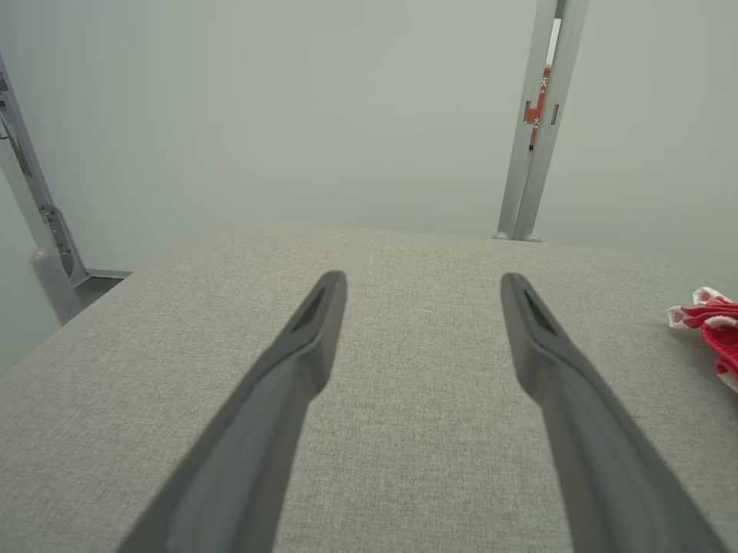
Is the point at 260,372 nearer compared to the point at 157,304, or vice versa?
the point at 260,372

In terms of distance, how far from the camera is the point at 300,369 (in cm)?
7.8

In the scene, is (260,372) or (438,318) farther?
(438,318)

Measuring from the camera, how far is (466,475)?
0.20 metres

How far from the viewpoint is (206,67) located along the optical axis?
694mm

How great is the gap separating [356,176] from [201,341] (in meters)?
0.53

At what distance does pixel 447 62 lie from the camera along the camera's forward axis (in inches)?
24.58

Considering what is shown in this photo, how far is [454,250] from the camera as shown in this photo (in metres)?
0.42

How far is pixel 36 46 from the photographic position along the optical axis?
715mm

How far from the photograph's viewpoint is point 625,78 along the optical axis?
585 millimetres

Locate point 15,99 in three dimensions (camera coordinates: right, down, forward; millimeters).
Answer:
(-701, -352, 772)

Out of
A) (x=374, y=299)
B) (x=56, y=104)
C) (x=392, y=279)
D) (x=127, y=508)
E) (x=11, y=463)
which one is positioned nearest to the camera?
(x=127, y=508)

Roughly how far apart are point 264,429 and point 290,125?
742 millimetres

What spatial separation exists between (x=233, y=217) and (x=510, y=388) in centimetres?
73.9

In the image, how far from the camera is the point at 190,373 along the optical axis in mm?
277

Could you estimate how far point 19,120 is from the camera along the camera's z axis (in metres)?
0.79

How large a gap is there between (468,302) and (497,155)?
471mm

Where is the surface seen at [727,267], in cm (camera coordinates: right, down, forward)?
(43.8, -1.0, 40.2)

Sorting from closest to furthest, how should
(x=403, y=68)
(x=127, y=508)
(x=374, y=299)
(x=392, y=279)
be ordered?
(x=127, y=508) < (x=374, y=299) < (x=392, y=279) < (x=403, y=68)

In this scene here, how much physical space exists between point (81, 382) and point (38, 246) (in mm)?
562

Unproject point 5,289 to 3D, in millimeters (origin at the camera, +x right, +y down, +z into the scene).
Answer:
(-582, 20, 643)

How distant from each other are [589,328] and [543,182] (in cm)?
49.6

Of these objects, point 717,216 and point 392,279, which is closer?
point 392,279
